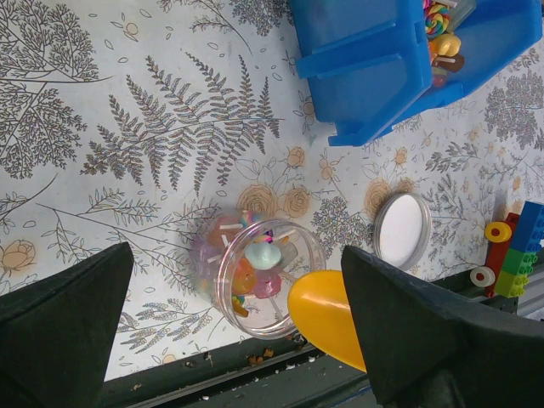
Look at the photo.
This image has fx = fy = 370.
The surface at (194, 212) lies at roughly 10.7 inches from the camera.
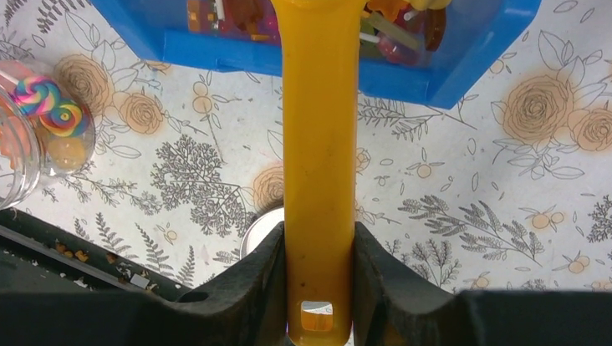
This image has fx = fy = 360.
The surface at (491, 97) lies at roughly 8.6 inches from the camera.
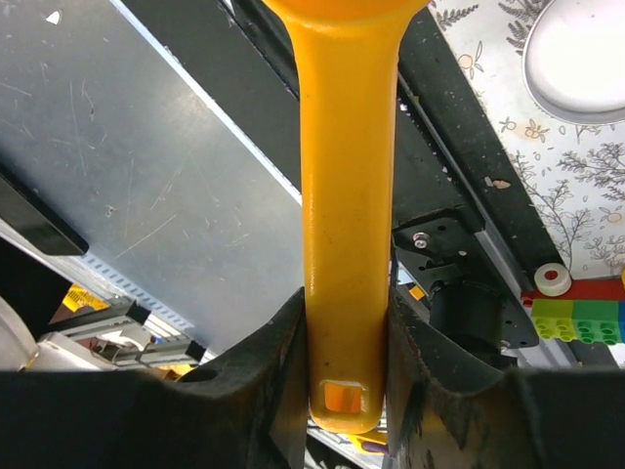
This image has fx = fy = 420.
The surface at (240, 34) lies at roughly 10.6 inches from the camera.
